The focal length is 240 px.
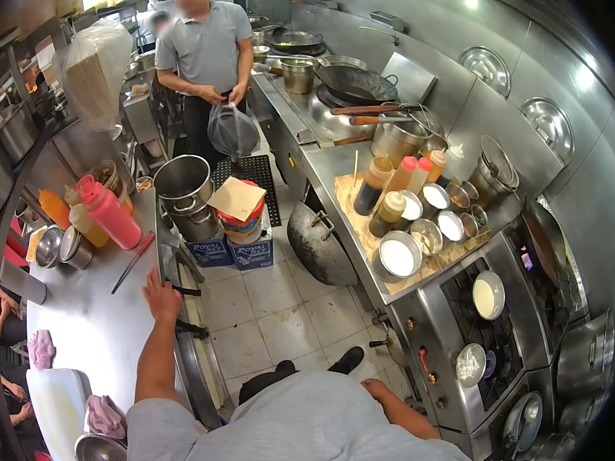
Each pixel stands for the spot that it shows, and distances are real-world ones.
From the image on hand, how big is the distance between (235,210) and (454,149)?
90.7 centimetres

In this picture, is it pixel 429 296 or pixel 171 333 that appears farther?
pixel 429 296

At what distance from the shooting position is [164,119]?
182.1cm

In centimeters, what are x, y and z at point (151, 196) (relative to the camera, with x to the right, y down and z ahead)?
(-53.0, -12.0, 67.6)

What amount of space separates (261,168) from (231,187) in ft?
3.24

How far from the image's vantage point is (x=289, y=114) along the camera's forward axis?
1.02m

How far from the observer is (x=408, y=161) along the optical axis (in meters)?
0.70

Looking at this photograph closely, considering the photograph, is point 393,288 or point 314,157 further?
point 314,157

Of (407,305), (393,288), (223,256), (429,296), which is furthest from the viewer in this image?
(223,256)

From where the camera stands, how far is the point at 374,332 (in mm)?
1304

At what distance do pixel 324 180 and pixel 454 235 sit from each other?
0.51 meters

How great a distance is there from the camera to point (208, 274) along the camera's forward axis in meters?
1.42

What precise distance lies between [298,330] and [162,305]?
0.96m

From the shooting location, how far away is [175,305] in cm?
49.8

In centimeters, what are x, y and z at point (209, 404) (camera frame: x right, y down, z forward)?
(-32.9, 61.6, 61.2)

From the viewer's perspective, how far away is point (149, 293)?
1.629 ft

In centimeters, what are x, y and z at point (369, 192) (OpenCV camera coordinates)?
(19.3, -11.9, 71.0)

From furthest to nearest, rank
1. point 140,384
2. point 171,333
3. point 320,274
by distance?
point 320,274 > point 171,333 > point 140,384

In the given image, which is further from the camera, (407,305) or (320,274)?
(320,274)

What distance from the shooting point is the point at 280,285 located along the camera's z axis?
141.2 cm

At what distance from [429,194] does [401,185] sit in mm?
108

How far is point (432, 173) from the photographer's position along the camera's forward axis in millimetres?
787

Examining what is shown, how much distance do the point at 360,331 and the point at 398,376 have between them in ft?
1.29
